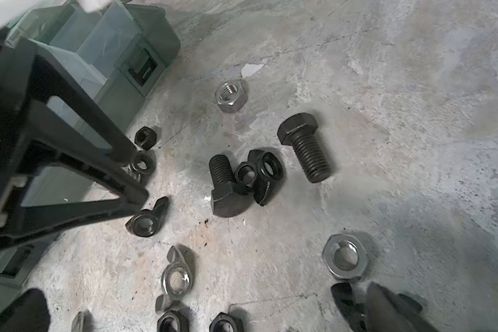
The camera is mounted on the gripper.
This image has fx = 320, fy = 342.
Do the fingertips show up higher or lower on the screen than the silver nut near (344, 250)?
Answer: lower
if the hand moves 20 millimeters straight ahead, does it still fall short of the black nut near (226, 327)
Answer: yes
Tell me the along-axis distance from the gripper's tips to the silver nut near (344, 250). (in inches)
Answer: 2.6 inches
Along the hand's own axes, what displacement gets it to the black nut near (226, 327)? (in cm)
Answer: 1.5 centimeters to the right, 9.7 centimeters down, 5.5 centimeters forward
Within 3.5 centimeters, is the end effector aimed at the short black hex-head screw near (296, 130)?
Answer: no
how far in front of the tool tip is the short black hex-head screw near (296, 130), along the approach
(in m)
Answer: 0.122 meters
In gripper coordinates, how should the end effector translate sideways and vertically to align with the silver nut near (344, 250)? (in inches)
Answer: 3.1 inches to the right, 2.0 inches down
